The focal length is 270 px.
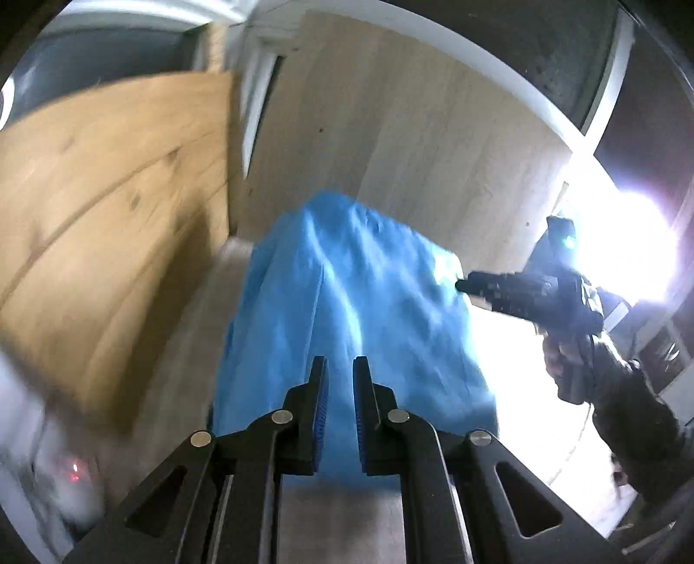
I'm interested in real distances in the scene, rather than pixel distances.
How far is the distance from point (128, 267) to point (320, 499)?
302mm

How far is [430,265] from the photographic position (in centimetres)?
29.5

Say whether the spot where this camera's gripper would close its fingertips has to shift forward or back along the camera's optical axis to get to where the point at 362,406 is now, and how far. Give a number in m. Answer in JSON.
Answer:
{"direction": "back", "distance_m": 0.044}

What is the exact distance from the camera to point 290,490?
20.5 cm

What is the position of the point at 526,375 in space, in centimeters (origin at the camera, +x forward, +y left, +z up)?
(44.5, -38.7, -17.4)

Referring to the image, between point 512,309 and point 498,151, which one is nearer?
point 512,309

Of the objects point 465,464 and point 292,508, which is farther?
point 292,508

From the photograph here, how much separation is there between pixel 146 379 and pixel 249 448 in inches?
10.32

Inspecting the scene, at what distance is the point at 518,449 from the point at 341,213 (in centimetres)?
45.3

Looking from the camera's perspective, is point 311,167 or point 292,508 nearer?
point 292,508

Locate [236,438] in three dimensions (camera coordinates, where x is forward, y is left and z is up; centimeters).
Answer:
(6.8, 3.3, -4.5)

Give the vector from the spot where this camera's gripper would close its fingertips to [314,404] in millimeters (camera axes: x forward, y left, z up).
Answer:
(-45, 10, -4)

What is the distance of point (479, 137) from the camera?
35.6 centimetres

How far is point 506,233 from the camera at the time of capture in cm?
45.1

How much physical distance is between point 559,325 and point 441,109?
36.3 cm

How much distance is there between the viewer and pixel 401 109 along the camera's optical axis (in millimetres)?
339

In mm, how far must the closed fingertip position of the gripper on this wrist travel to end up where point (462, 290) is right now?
183

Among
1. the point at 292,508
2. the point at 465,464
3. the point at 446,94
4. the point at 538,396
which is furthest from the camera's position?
the point at 538,396

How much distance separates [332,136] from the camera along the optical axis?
36.5 centimetres

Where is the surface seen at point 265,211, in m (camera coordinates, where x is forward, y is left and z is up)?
(0.429, 0.133, 0.139)

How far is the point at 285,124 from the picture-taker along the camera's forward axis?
13.82 inches

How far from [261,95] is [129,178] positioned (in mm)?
267

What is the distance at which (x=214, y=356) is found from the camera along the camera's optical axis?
0.281 meters

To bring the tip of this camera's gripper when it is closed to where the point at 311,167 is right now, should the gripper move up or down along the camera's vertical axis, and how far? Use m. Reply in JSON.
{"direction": "up", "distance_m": 0.235}

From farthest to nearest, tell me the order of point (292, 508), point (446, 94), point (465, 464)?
point (446, 94), point (292, 508), point (465, 464)

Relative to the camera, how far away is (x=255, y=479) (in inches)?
1.99

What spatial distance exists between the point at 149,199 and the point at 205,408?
0.230 metres
